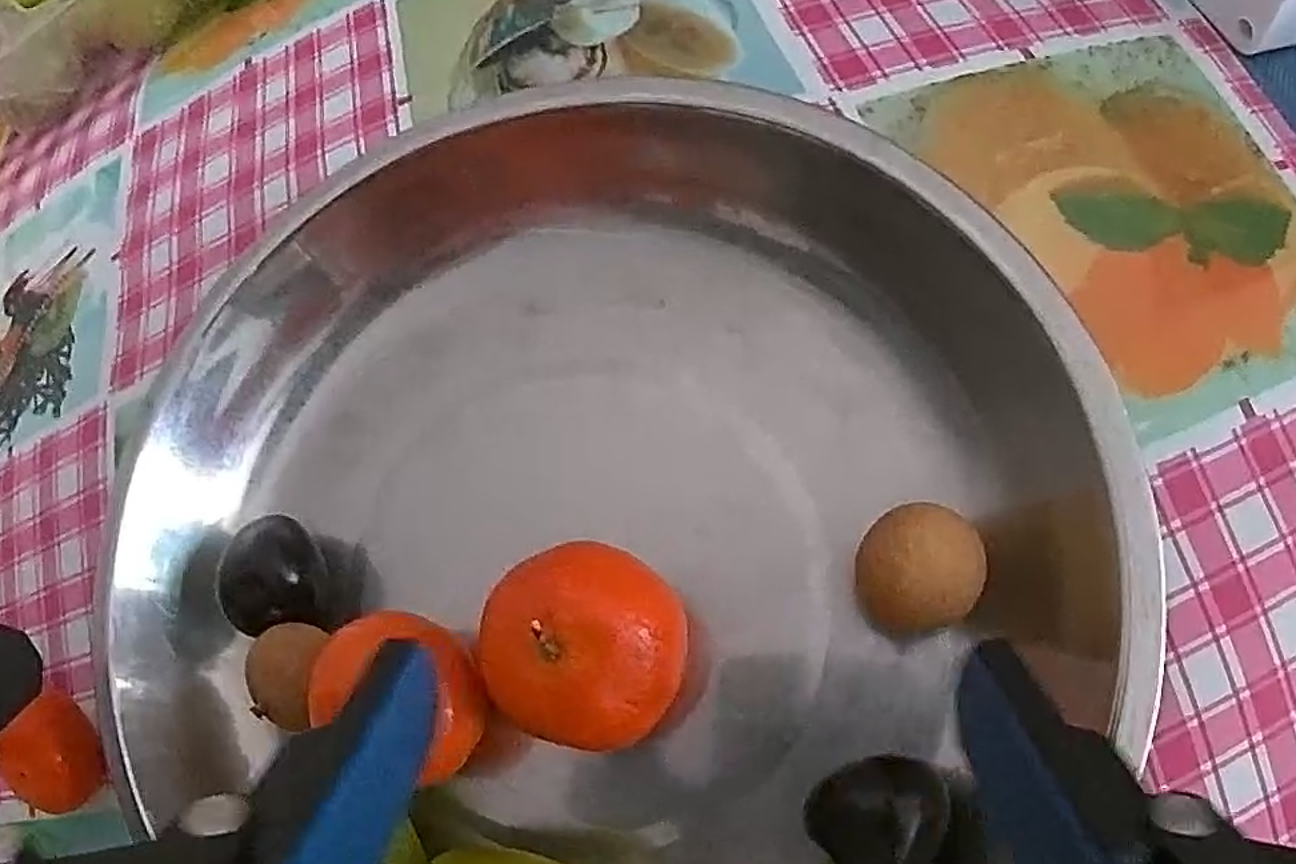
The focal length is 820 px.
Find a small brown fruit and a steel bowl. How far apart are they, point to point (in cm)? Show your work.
Small brown fruit: pixel (920, 556), depth ≈ 14.6 cm
Steel bowl: pixel (698, 328), depth ≈ 19.1 cm
Gap across the image ≈ 6.2 cm
Depth gap = 19.1 - 14.6 = 4.5 cm
Distance = sqrt(gap across the image^2 + depth gap^2) = sqrt(6.2^2 + 4.5^2) = 7.7 cm
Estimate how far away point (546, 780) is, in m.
0.163
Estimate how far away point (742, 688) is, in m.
0.164
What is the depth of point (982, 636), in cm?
15.6
